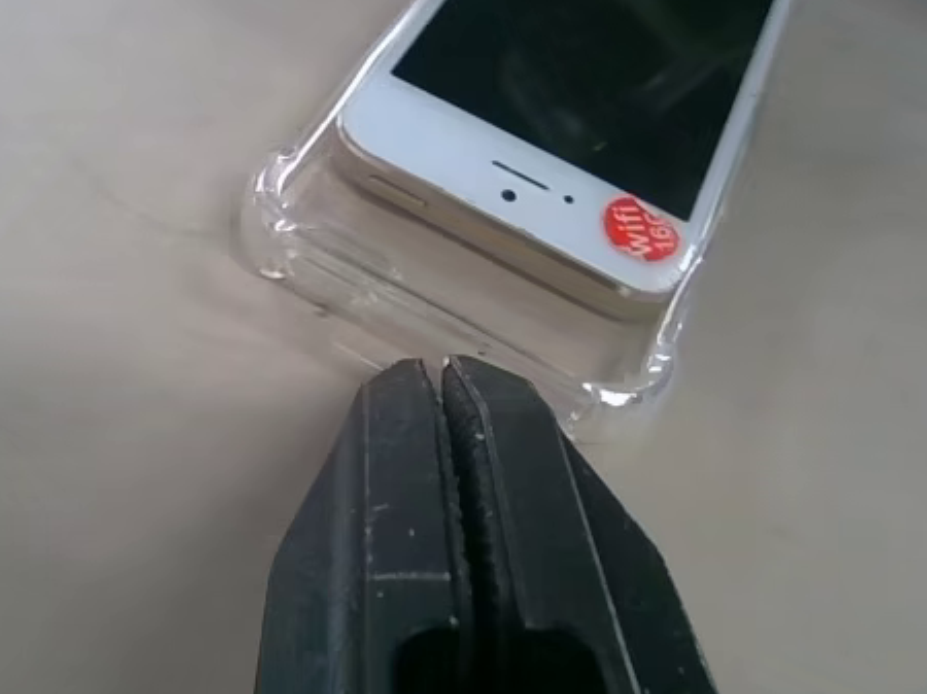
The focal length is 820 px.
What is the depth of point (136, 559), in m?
0.084
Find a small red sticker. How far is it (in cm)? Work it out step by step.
Pixel: (641, 235)
Opposite edges: (605, 210), (672, 254)
Size in the image = √((672 - 605)² + (254 - 210)²) = 80 px
True size ≈ 1.1 cm
Depth = focal length · true size / size in the image = 820 · 1.1 / 80 = 11.3 cm
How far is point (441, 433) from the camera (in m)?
0.084
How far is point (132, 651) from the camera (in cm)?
7.8
